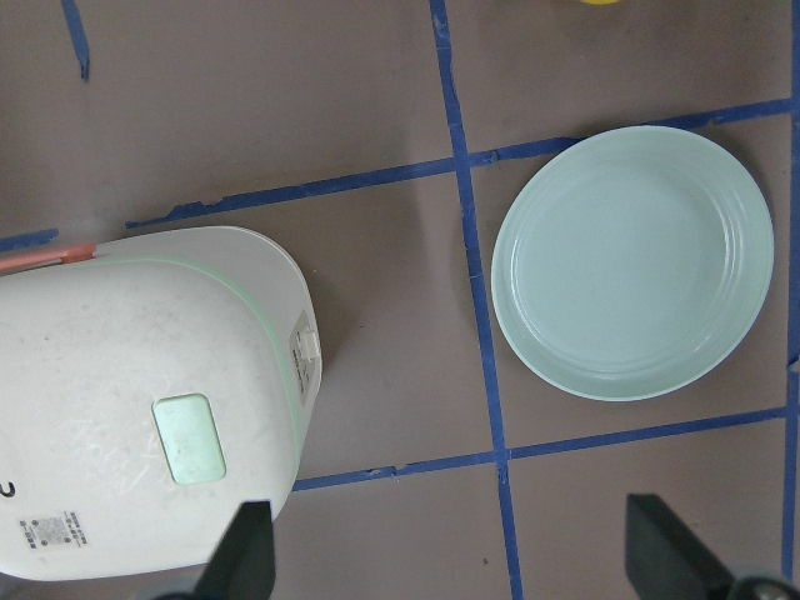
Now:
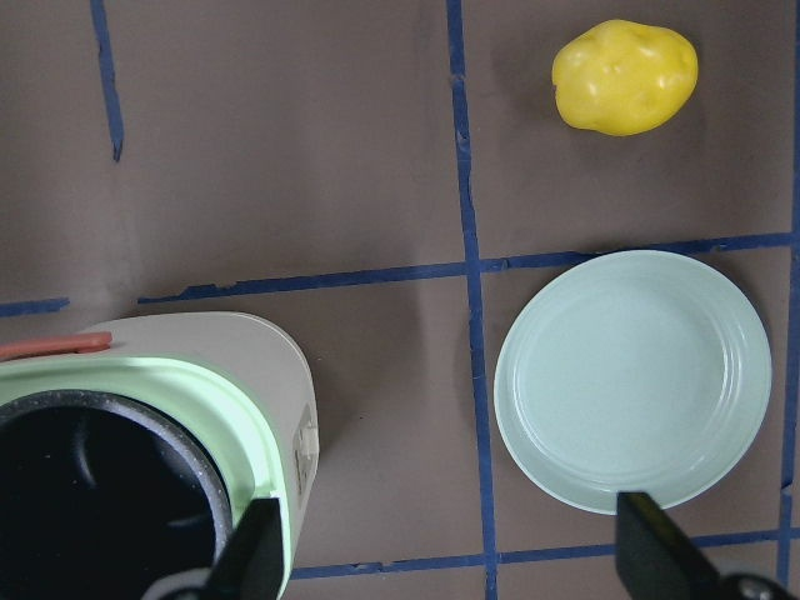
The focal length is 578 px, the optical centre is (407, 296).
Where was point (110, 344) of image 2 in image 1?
[94, 254]
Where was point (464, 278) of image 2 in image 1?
[453, 174]
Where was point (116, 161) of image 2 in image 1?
[85, 80]
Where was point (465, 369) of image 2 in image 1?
[462, 269]
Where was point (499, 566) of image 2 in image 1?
[509, 462]
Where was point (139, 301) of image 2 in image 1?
[128, 226]
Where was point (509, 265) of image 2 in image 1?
[499, 157]
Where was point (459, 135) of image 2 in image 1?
[437, 20]
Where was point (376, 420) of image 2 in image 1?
[377, 327]
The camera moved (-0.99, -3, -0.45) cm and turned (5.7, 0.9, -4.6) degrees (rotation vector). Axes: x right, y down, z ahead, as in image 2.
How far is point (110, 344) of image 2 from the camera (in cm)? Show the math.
In image 1: (94, 254)
Lens distortion: small
Corrected for the turn = (94, 254) rotated by (-5.7, -0.9, 4.6) degrees = (86, 286)
Parallax in y = 286 - 344 = -58 px
Pixels from centre = 286 - 296 = -10 px
Depth = (focal length · move down - pixels from centre · move ahead) / parallax = (578 · (-3) - (-10) · (-0.45)) / (-58) = (-1734 - 4.5) / (-58) = -1738.5 / (-58) = 30.0 cm
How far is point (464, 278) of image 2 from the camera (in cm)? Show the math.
In image 1: (453, 174)
Lens distortion: small
Corrected for the turn = (453, 174) rotated by (-5.7, -0.9, 4.6) degrees = (450, 237)
Parallax in y = 237 - 278 = -41 px
Pixels from centre = 237 - 296 = -59 px
Depth = (focal length · move down - pixels from centre · move ahead) / parallax = (578 · (-3) - (-59) · (-0.45)) / (-41) = (-1734 - 26.55) / (-41) = -1760.55 / (-41) = 42.9 cm
